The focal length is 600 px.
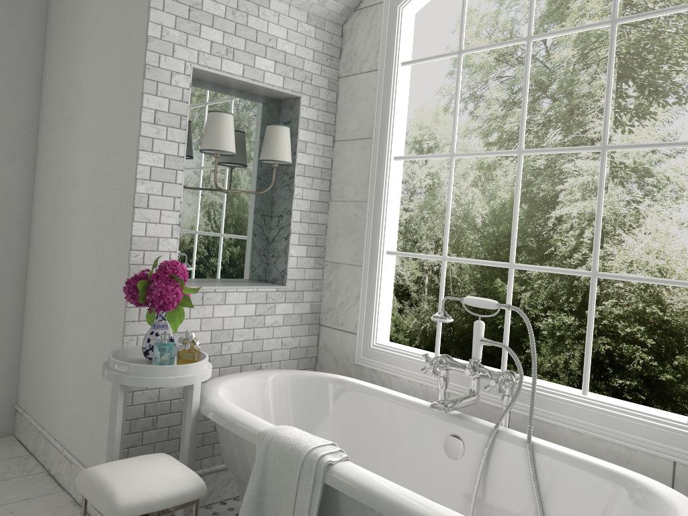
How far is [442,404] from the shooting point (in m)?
2.42

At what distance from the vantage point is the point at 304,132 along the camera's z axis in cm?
344

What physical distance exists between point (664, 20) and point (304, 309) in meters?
6.18

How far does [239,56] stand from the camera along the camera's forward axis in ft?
10.2

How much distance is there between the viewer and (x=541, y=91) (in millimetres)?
8201

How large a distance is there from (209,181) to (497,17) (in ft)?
22.8

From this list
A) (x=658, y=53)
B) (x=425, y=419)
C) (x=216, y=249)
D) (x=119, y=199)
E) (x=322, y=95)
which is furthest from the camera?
(x=658, y=53)

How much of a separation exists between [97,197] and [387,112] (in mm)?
1607

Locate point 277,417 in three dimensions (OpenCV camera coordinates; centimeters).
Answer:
(-33, 91, 295)

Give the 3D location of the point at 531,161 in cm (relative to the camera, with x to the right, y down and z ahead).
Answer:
(260, -99, 825)

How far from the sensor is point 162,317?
2585mm

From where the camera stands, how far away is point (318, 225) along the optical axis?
11.7ft

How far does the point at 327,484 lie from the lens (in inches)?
76.6

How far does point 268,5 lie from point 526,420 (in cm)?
246

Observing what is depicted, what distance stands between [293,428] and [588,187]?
6.60m

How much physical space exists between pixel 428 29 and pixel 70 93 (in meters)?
7.36

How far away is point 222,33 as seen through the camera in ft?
9.98

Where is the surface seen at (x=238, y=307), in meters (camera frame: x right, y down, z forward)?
(-0.56, 0.40, 3.20)

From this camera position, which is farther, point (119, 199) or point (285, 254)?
point (285, 254)

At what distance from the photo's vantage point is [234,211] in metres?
3.37

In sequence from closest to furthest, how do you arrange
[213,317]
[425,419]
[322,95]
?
[425,419] → [213,317] → [322,95]

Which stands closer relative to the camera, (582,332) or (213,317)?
(213,317)

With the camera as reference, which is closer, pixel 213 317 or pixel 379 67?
pixel 213 317
